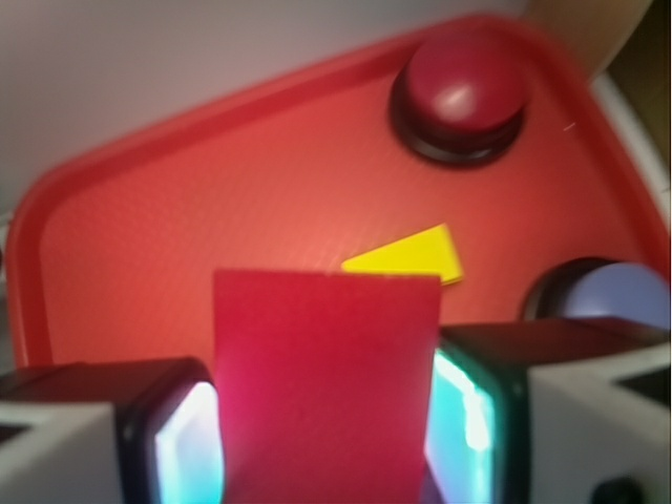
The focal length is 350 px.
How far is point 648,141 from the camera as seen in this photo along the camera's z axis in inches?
8.98

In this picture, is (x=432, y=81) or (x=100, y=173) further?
(x=100, y=173)

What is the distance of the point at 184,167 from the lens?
23.9 centimetres

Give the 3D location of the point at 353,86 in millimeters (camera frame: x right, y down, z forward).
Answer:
(24, -120, 241)

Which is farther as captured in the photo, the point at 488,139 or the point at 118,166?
the point at 118,166

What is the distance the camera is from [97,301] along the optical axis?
22.2 centimetres

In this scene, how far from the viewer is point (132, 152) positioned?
236 mm

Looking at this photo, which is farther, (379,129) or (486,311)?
(379,129)

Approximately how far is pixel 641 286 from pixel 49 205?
37.2 cm

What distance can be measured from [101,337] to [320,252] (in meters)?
0.152

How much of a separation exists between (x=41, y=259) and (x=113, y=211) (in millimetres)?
64

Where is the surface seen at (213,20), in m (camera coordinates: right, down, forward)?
(-0.062, -0.140, 0.196)

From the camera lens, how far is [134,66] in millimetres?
203

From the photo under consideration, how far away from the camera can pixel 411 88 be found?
20.4 centimetres

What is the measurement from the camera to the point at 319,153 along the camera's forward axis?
0.232 meters

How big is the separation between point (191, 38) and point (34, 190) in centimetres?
15.9

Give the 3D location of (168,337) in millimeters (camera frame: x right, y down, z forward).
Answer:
(-93, 50, 212)

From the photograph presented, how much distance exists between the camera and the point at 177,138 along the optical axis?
0.237m

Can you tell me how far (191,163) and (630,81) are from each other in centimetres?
32.8

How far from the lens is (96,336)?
21.7 centimetres

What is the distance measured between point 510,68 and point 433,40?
0.165 ft
